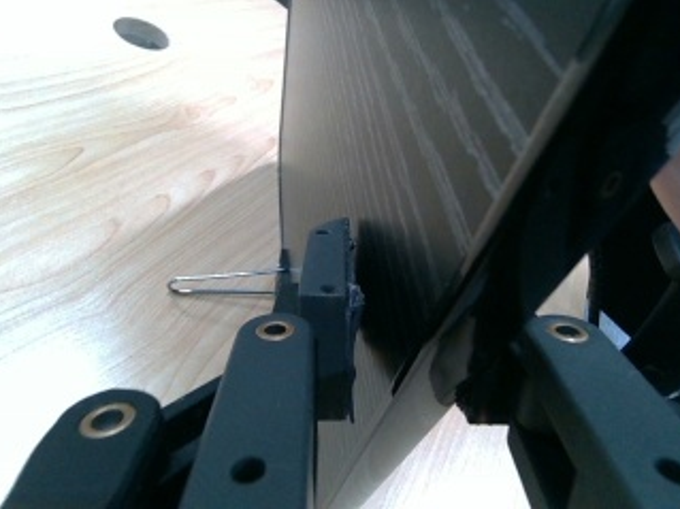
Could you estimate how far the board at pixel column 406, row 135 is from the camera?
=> 85 millimetres
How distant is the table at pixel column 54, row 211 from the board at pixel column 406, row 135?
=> 270 millimetres
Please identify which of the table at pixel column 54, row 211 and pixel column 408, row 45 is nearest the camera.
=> pixel column 408, row 45
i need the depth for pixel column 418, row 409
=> 87 millimetres
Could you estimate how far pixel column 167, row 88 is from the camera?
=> 402 millimetres
